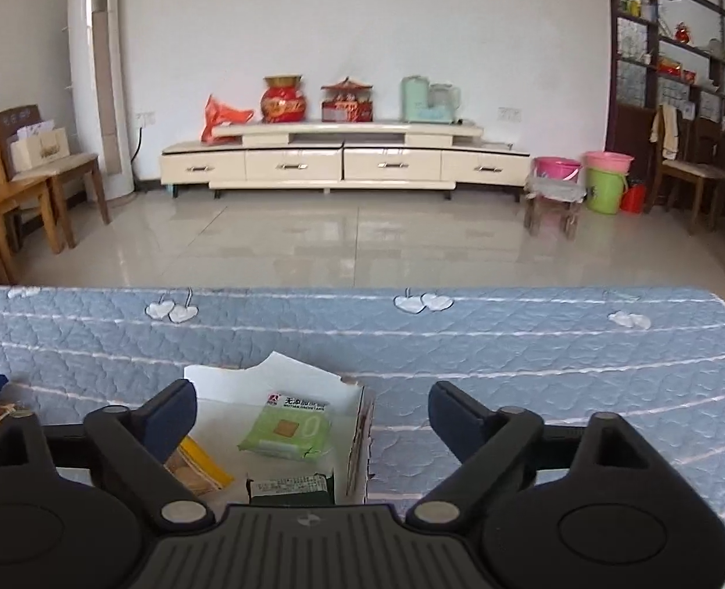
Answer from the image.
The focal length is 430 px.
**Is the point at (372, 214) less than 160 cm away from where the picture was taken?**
No.

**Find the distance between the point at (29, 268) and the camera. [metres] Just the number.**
1.616

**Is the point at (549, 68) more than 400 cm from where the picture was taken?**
No.

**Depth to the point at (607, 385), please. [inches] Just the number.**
14.0

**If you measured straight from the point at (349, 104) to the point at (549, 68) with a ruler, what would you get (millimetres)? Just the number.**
1251

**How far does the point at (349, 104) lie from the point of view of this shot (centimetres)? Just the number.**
228.1

